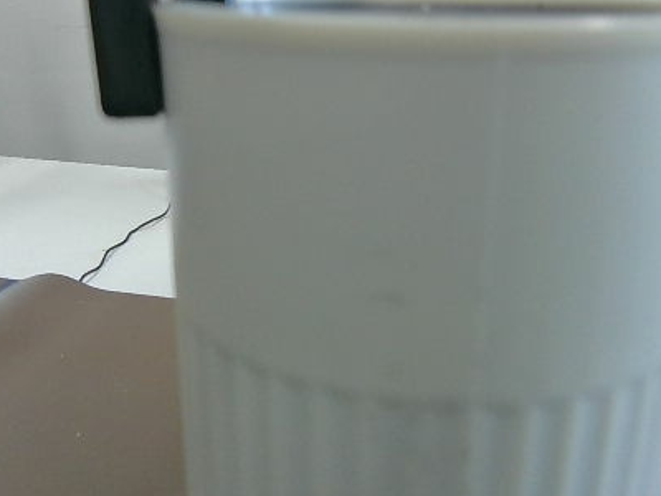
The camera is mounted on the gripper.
What's the range from the camera to the surface at (442, 243)? Use centimeters. Format: JSON
Answer:
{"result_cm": 14.7}
Identify the one closer to the camera: the surface at (255, 359) or the surface at (569, 70). Format: JSON
Answer:
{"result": "surface at (569, 70)"}
How far does the surface at (164, 485) lie from the point of view of this shot? Use centimeters. Format: JSON
Answer:
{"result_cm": 46.3}
Work out how far the surface at (5, 268) is from the camera's viewpoint. Use centimeters. Format: JSON
Answer:
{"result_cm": 98.9}
Where along the depth axis is the surface at (103, 300), counting from the camera? Use centimeters. Format: JSON
Answer:
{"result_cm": 68.2}
Give me the range from the camera to the surface at (303, 202). Use centimeters. Format: JSON
Answer:
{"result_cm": 14.9}
Checking: how far is the surface at (5, 268) from the surface at (303, 202)? Use centimeters. Format: JSON
Answer:
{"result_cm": 93.7}
